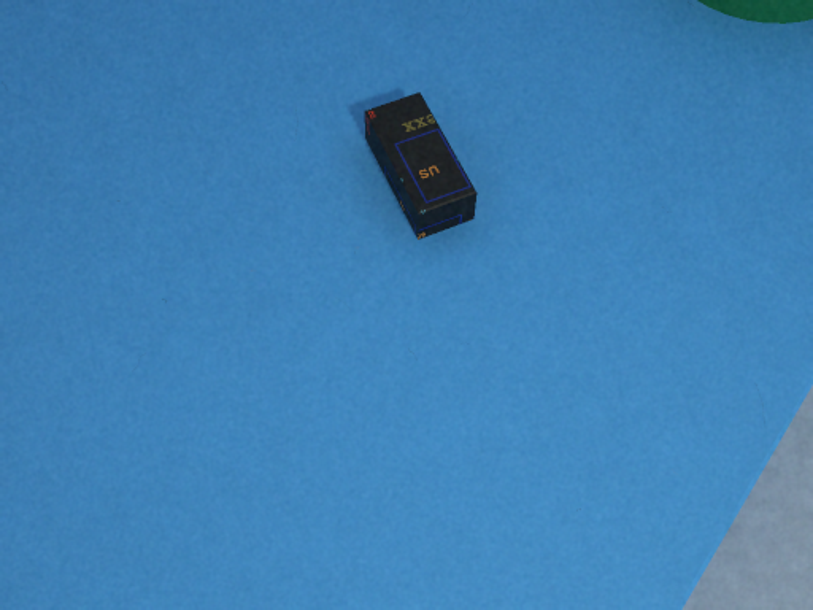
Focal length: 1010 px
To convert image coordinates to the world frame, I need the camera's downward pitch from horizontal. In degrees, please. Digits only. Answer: 62
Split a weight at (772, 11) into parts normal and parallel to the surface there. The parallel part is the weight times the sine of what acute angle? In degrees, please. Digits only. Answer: 90
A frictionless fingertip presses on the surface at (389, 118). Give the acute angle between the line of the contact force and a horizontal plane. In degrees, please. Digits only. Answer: 90
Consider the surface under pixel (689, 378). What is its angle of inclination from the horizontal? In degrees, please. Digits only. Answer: 0
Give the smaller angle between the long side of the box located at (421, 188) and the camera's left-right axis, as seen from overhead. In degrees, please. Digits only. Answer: 66
